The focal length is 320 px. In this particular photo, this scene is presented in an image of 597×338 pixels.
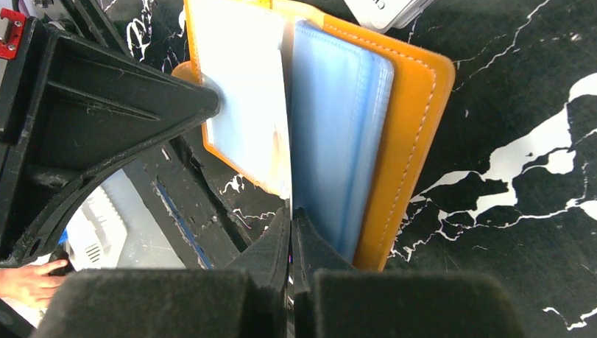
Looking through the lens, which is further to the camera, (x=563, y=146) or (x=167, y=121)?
(x=167, y=121)

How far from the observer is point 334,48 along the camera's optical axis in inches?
4.20

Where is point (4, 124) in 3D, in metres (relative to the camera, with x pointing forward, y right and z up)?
(0.119, -0.112, 0.017)

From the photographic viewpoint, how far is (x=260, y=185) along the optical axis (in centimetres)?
19.5

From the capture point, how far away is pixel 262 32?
14.7cm

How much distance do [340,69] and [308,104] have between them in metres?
0.023

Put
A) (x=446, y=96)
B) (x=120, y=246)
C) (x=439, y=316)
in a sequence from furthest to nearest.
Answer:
(x=120, y=246)
(x=446, y=96)
(x=439, y=316)

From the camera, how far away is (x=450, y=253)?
13.5 cm

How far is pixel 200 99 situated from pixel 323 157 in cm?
8.9

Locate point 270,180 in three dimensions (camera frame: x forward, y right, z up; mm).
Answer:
(182, -16, -7)

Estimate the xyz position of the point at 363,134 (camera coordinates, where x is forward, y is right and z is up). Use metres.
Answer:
(0.106, 0.021, 0.011)

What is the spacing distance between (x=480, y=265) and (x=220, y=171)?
169mm

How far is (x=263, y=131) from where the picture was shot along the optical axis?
17.1cm

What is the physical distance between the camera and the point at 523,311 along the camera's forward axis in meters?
0.123

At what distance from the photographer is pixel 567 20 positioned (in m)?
0.087

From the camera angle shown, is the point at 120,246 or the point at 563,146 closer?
the point at 563,146

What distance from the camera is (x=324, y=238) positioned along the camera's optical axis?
135 millimetres

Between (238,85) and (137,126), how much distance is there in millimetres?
56

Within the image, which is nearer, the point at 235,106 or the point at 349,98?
the point at 349,98

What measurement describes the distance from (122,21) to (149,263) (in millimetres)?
323

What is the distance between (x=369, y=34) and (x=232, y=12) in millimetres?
84

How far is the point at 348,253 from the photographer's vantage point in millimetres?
130

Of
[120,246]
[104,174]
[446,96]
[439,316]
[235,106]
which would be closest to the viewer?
[439,316]
